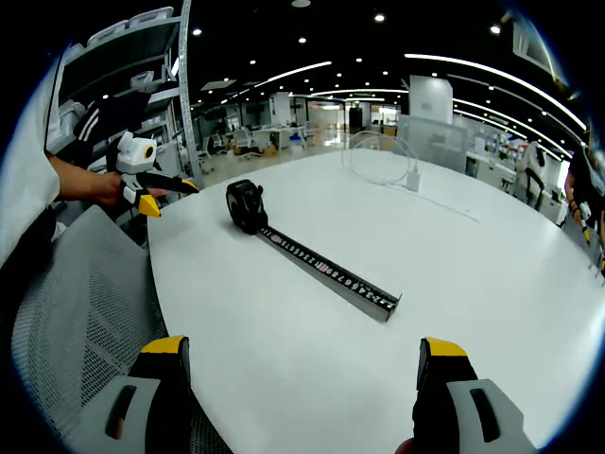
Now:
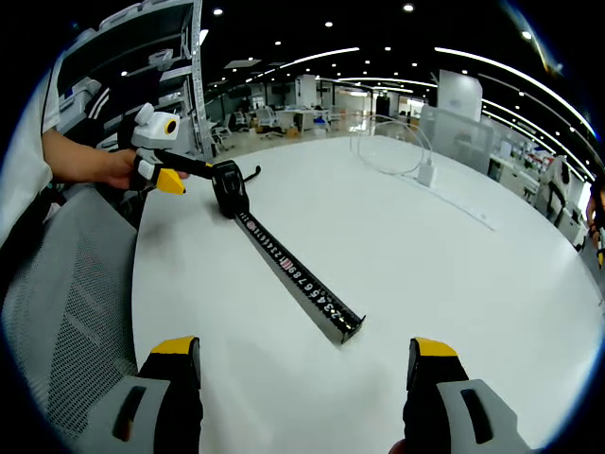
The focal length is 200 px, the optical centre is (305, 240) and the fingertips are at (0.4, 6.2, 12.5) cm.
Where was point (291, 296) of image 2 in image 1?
[333, 292]
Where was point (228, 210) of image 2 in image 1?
[248, 227]
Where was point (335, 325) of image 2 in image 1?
[380, 307]
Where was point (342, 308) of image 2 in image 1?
[380, 293]
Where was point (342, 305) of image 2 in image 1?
[380, 291]
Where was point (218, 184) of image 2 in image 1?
[239, 203]
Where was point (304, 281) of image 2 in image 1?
[343, 278]
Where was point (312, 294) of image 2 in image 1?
[353, 287]
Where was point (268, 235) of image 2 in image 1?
[297, 244]
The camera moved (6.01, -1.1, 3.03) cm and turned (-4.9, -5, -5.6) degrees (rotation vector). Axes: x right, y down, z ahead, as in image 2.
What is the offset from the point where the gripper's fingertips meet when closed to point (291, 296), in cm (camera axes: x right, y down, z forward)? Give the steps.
In image 1: (333, 292)
Lens distortion: small
Corrected for the turn = (333, 292) rotated by (4.9, 5, 5.6) degrees = (346, 278)
Shift in x = 346 - 291 = 55 px
Pixels from centre = 346 - 305 = 41 px
Depth = (focal length × move right - pixels from centre × move ahead) / shift = (200 × 6.01 - 41 × 3.03) / 55 = (1202 - 124.23) / 55 = 1077.77 / 55 = 19.6 cm
Right of the camera = (x - centre x) × depth / focal length = (291 - 305) × 19.6 / 200 = -1.4 cm
Down from the camera = (y - centre y) × depth / focal length = (296 - 240) × 19.6 / 200 = 5.5 cm
From the fingertips = (right, down, depth) - fingertips = (-1.4, 5.5, 19.6) - (0.4, 6.2, 12.5) = (-1.8, -0.7, 7.1) cm
Is that point where the fingertips would close? no
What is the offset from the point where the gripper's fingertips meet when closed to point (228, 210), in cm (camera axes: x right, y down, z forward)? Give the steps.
In image 1: (248, 227)
Lens distortion: too large to triangulate
Depth ≈ 30.1 cm
Right of the camera ≈ -12.4 cm
Down from the camera ≈ -4.9 cm
From the fingertips = (right, down, depth) - fingertips = (-12.4, -4.9, 30.1) - (0.4, 6.2, 12.5) = (-12.8, -11.1, 17.6) cm
Is that point where the fingertips would close? no
